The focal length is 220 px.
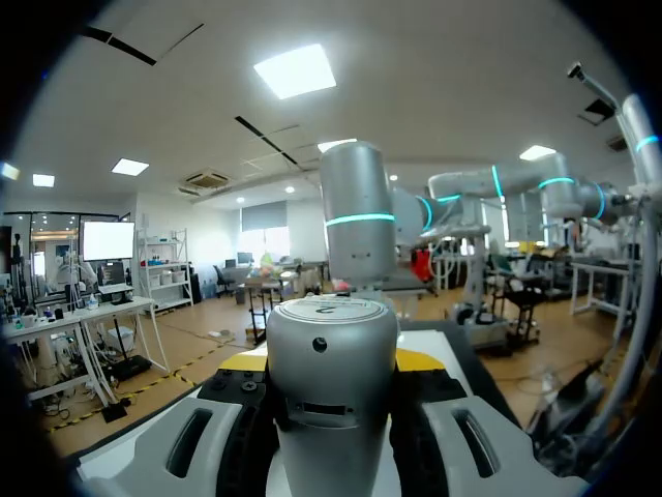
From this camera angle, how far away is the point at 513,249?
4.13 meters

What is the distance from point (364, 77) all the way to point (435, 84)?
2.395 ft

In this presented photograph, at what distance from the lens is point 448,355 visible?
19.67 inches

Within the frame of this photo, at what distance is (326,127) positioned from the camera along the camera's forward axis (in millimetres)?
2492

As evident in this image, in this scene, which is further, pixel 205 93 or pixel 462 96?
pixel 462 96

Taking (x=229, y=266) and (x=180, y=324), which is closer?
(x=180, y=324)

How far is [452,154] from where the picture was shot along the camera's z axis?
125.01 inches

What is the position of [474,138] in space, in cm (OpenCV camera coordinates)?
(208.6, -178.1, 247.3)

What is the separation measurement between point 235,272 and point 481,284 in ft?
17.95

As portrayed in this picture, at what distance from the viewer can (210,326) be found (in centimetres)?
287.9

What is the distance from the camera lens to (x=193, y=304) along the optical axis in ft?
13.79

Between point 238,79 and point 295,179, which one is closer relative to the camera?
point 238,79

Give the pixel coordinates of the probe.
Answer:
(331, 383)

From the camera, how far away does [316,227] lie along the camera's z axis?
5291 mm

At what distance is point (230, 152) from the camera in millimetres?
2756

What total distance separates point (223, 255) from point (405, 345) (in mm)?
6033

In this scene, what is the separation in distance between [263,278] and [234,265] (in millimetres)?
3764

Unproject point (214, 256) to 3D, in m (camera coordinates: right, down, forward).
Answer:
(-3.293, 0.005, 5.305)
